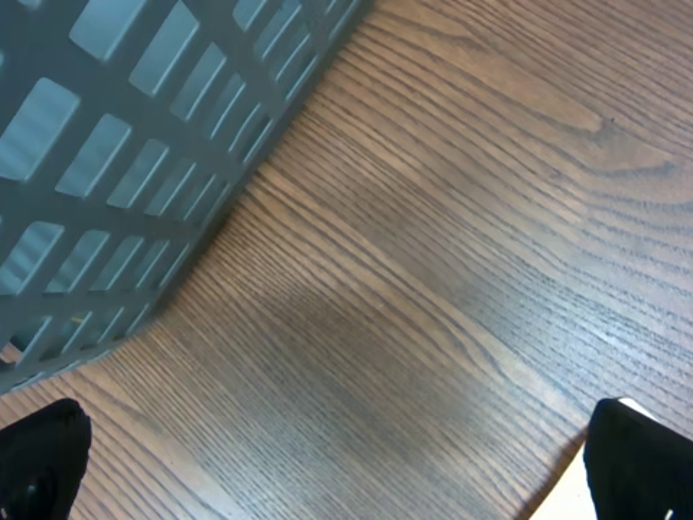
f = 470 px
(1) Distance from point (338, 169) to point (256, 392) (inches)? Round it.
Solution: Roughly 5 inches.
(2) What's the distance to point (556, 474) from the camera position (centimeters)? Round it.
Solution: Point (556, 474) sits about 23 centimeters away.
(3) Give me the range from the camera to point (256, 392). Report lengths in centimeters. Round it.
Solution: Approximately 26 centimeters.
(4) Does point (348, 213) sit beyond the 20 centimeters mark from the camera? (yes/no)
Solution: Yes.
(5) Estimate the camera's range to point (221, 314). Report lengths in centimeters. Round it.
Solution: Close to 27 centimeters.
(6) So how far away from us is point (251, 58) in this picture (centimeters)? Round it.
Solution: Somewhere near 17 centimeters.
